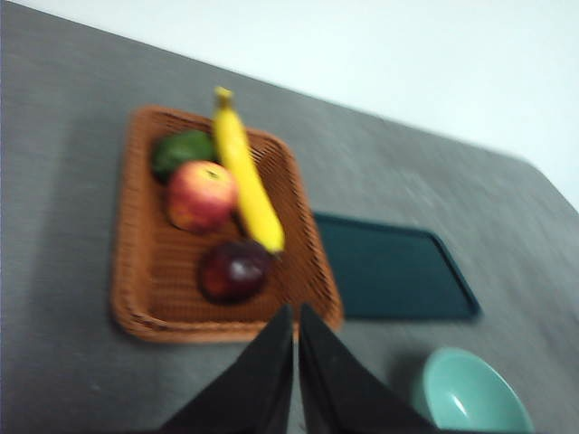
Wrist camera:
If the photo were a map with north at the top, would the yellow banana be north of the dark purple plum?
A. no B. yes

B. yes

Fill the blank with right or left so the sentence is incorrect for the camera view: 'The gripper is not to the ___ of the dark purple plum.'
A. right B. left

A. right

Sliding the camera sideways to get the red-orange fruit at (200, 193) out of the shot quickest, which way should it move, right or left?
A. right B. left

A. right

